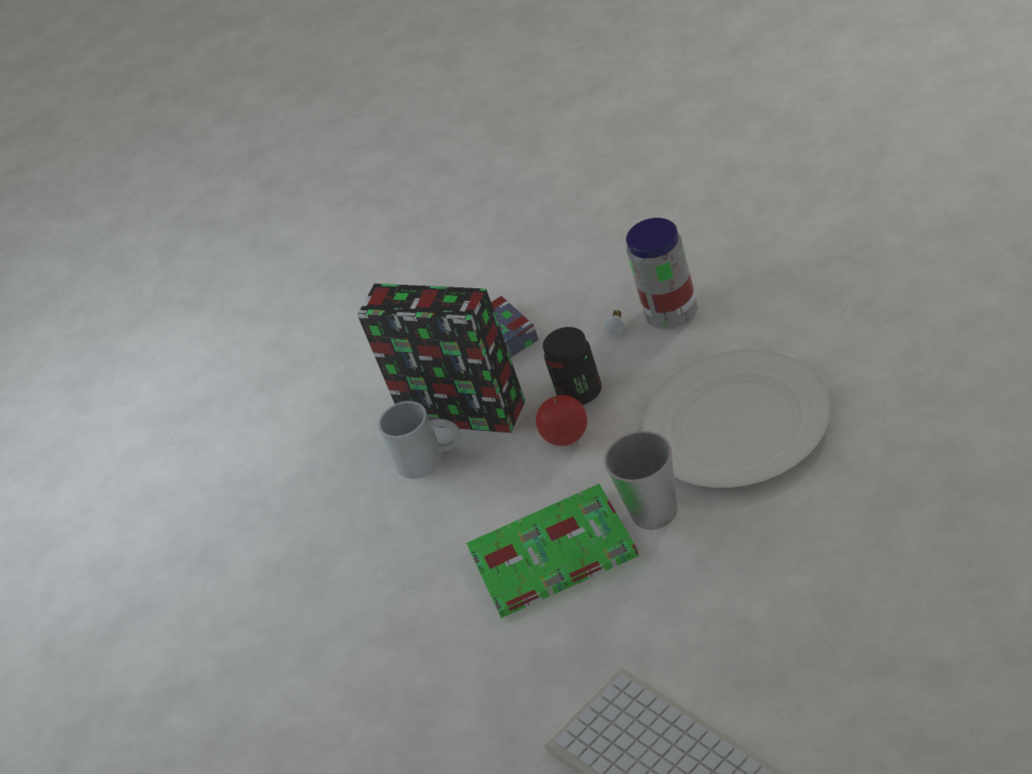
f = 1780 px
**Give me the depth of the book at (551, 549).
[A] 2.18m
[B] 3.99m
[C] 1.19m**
A

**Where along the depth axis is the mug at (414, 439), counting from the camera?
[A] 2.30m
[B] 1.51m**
A

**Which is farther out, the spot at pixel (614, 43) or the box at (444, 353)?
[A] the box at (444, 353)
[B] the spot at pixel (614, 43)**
B

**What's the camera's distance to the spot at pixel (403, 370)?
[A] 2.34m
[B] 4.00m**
A

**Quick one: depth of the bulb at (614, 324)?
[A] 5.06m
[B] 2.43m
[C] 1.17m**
B

